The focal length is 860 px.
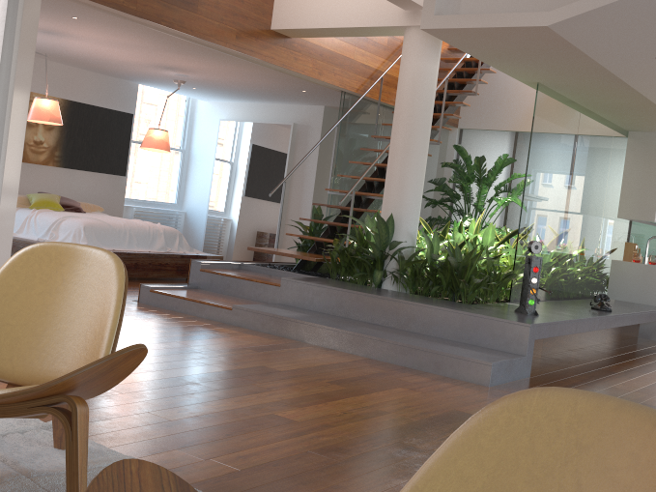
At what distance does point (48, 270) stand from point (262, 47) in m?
5.37

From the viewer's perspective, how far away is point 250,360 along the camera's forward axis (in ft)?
17.1

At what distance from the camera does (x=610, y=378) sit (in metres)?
6.46

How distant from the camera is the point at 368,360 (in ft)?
19.1

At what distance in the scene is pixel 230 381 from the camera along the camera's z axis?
4532 mm

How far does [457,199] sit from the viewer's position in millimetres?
10217

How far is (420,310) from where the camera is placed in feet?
20.8

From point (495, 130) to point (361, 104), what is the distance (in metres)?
2.48

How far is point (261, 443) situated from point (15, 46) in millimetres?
2066

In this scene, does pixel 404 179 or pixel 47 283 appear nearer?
pixel 47 283

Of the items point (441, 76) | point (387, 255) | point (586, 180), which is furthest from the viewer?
point (441, 76)

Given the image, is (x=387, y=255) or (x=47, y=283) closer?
(x=47, y=283)

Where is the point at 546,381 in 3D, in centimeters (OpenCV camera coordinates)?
(147, 91, 594)

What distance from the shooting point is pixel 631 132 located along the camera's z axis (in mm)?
9823

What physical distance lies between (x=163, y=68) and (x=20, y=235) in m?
2.51

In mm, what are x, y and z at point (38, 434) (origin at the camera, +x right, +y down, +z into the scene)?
(-1064, 692, 3104)

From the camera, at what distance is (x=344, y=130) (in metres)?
9.45

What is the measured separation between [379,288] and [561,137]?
2.36m

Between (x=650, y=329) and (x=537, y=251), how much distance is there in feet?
12.2

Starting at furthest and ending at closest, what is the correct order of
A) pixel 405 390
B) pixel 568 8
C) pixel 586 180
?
pixel 586 180 > pixel 568 8 > pixel 405 390

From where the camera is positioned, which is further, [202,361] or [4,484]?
[202,361]

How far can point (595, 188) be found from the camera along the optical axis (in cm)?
910

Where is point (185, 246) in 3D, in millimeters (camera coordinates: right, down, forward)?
(-1623, 12, 9709)
